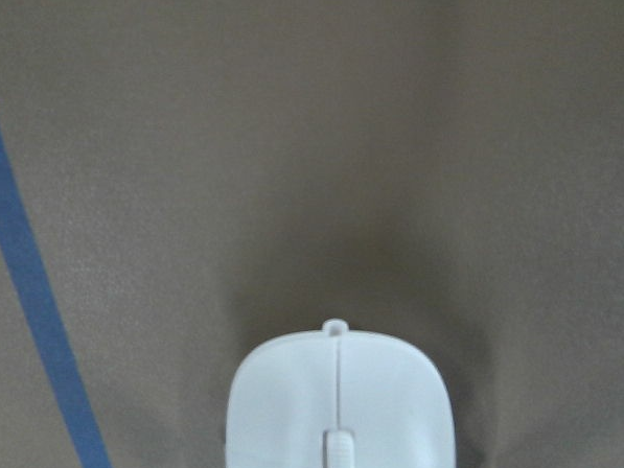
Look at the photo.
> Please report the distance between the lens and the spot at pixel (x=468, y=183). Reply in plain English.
The depth is 11.5 centimeters.
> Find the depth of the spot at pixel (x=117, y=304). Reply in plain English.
Somewhere near 13.7 centimeters.
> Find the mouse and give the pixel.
(x=341, y=410)
